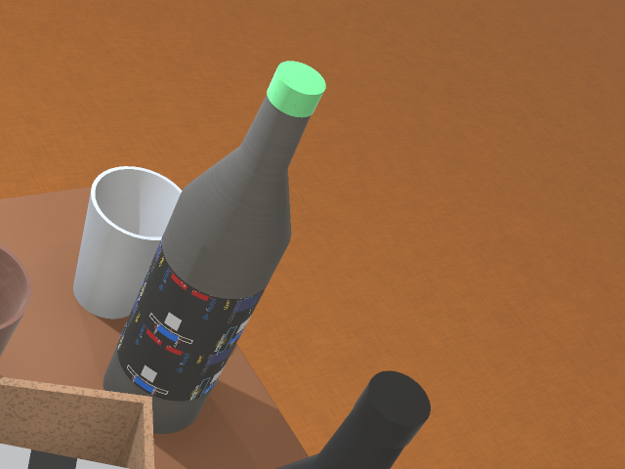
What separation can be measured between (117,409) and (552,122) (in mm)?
2106

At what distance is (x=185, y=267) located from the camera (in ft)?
2.292

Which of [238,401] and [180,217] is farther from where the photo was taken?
[238,401]

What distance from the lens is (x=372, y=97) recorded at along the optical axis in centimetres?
244.5

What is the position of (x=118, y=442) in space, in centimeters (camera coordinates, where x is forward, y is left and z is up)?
(74.8, 13.0, -13.9)

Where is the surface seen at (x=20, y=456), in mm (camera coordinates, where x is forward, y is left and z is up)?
(531, 139, -106)

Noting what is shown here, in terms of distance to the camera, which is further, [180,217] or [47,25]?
[47,25]

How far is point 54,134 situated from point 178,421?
1255 millimetres

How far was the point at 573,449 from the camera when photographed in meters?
1.901

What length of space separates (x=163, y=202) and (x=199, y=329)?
0.156m

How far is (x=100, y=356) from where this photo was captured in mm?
831

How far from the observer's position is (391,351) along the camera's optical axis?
6.233 feet

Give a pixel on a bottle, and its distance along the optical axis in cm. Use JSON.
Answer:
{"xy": [215, 261], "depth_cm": 68.6}

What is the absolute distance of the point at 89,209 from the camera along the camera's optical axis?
0.804m

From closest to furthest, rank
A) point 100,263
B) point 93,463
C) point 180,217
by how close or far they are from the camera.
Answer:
point 93,463
point 180,217
point 100,263

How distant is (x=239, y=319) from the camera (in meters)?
0.734

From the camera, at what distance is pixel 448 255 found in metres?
2.149

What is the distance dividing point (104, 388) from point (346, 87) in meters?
1.693
